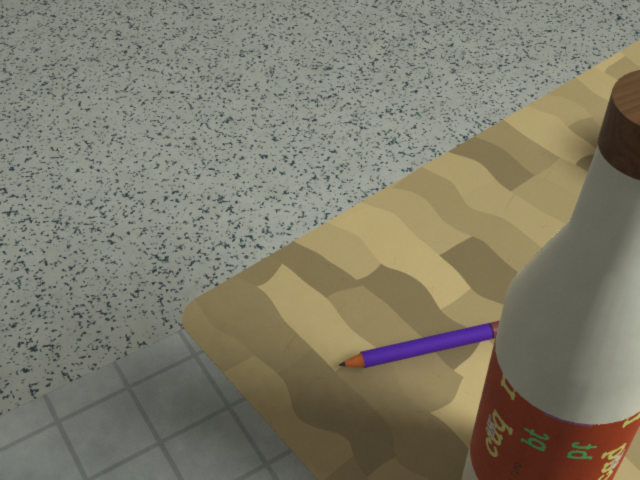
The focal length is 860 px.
The z-distance from the camera to point (x=574, y=178) is 21.8in.
From point (x=567, y=255) to the pen at (x=423, y=346) it is 7.4in.
The depth at the pen at (x=423, y=346) is 17.8in.
In this image, the depth of point (x=626, y=98) is roughly 9.3in.
